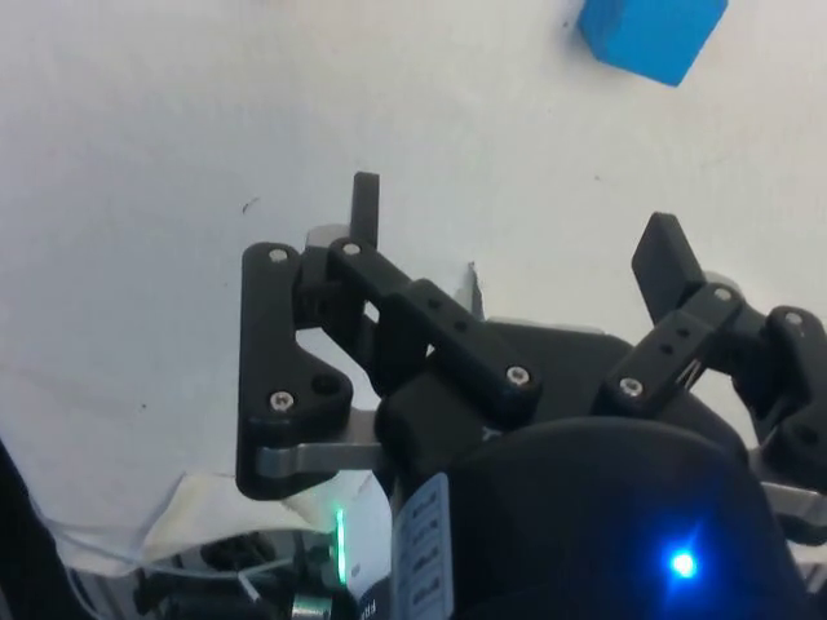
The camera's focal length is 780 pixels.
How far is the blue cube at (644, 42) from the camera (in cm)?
38.7
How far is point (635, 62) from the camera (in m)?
0.41
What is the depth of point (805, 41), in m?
0.46
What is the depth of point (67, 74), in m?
0.44
